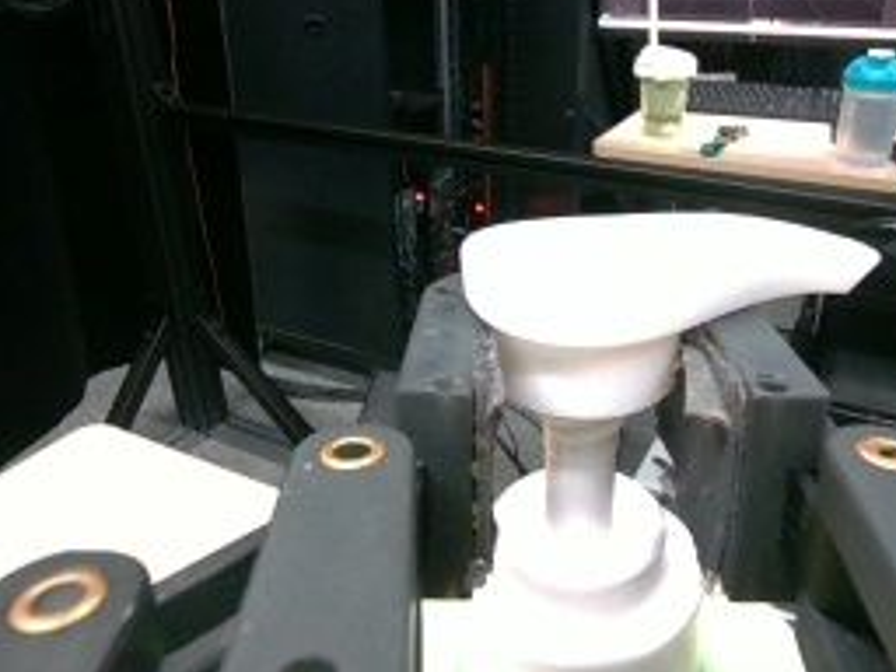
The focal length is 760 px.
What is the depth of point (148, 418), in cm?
177.7
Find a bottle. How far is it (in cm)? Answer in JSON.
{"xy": [876, 75], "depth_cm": 102.9}
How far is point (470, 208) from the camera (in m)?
2.153
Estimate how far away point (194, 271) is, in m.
1.598
